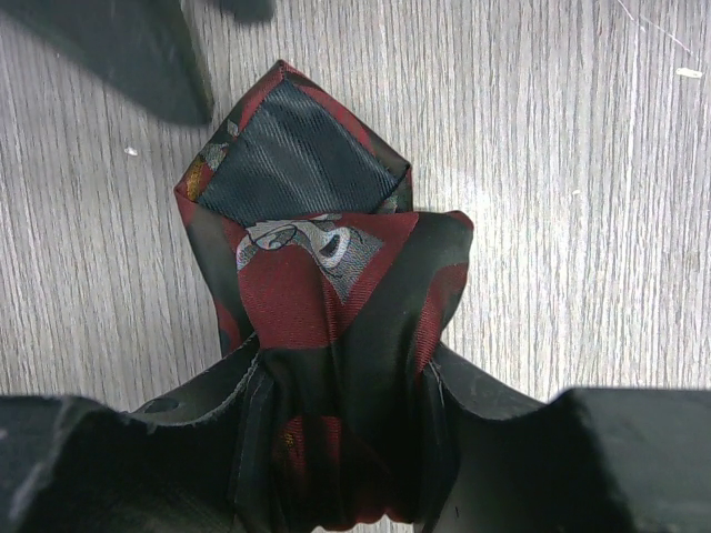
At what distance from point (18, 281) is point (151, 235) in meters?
0.052

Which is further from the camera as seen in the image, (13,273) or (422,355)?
(13,273)

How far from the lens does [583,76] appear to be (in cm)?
14.8

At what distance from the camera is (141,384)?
16.2 cm

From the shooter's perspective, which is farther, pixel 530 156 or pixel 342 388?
pixel 530 156

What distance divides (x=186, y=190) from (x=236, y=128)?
0.026 m

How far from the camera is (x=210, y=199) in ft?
0.469

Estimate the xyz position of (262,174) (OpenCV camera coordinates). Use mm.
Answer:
(-31, -31, 144)

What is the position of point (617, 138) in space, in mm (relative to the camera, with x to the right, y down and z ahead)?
(91, -46, 151)

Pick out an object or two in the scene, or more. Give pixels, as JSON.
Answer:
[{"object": "dark red-brown patterned tie", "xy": [300, 288]}]

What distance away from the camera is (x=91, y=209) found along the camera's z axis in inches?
6.04

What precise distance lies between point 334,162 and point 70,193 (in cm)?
9.5

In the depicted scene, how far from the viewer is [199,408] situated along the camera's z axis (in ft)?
0.227

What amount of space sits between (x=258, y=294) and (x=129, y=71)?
0.182 ft

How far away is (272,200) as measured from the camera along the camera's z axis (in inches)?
5.69

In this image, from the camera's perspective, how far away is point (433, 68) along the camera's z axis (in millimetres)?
147

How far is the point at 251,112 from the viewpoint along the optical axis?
0.466 ft
